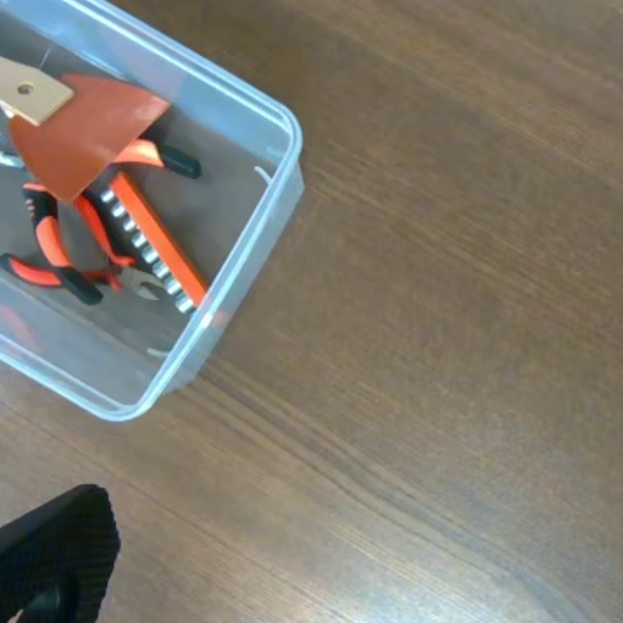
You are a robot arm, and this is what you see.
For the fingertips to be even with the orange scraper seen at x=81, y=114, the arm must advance 32 centimetres.
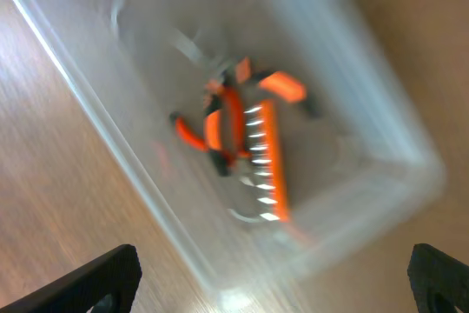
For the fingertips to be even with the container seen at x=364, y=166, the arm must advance 19 centimetres.
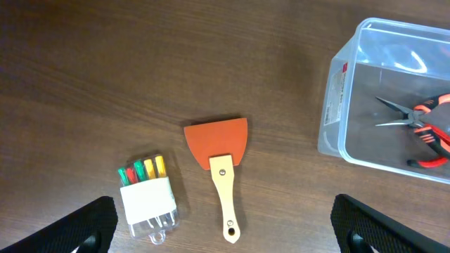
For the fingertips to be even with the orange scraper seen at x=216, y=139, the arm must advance 24 centimetres.
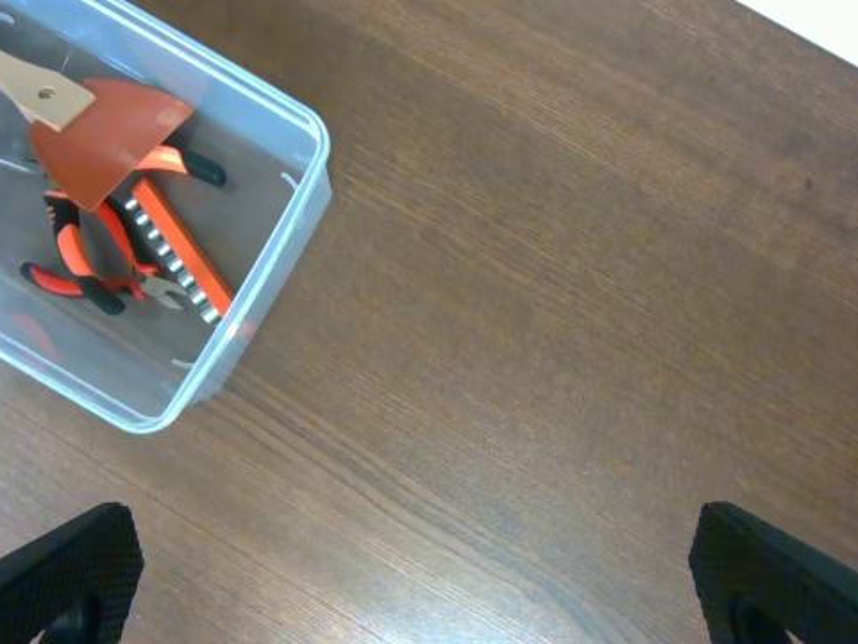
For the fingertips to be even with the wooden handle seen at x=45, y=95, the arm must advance 33 centimetres.
